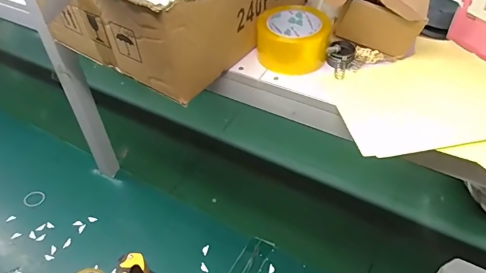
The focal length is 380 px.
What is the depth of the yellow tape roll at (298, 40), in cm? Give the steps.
Edge pixels: (255, 34), (330, 34)
True size ≈ 11.5 cm
Size in pixels = 330 − 255 = 75 px
Depth = focal length × true size ÷ size in pixels = 380 × 11.5 ÷ 75 = 58.3 cm
